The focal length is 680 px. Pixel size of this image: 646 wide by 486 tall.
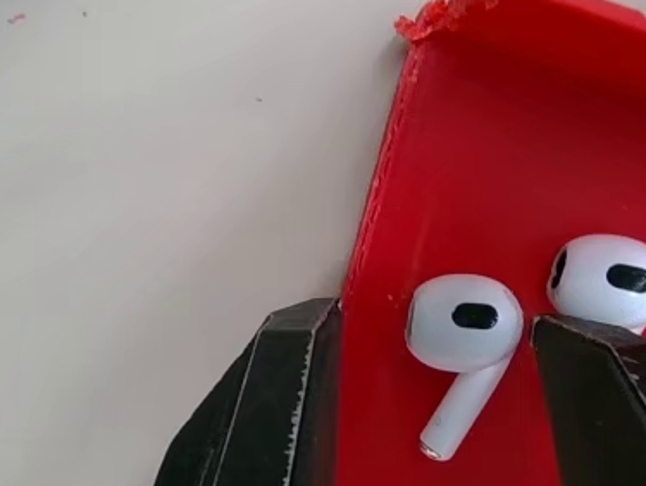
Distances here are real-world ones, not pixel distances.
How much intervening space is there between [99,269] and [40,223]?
0.011 m

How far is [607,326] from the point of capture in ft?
0.322

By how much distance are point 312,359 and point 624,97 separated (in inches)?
2.52

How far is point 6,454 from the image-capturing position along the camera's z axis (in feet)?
0.384

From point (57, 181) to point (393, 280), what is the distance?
55mm

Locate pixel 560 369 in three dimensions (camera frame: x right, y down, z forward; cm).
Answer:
(3.6, 1.9, 10.0)

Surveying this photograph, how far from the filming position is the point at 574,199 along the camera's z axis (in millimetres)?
107

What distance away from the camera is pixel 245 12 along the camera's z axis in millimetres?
108

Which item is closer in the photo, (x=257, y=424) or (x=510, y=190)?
(x=257, y=424)

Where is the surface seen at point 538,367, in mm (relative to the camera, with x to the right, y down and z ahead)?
(36, 21, 109)

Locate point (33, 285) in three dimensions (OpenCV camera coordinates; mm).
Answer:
(-46, 7, 113)

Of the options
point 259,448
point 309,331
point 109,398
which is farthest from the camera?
point 109,398

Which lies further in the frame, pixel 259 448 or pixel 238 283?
pixel 238 283

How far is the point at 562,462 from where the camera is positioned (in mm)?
98

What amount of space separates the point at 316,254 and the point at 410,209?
0.67 inches

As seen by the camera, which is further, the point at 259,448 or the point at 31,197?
the point at 31,197

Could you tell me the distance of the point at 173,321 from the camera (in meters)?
0.114

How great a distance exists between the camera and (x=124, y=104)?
0.110 m

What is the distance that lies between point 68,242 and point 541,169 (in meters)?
0.076

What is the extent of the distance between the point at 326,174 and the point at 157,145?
0.088 ft

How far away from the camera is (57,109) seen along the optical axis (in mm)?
110

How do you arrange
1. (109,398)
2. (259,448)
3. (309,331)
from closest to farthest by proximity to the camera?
(259,448), (309,331), (109,398)

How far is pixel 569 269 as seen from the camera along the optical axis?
0.101 metres
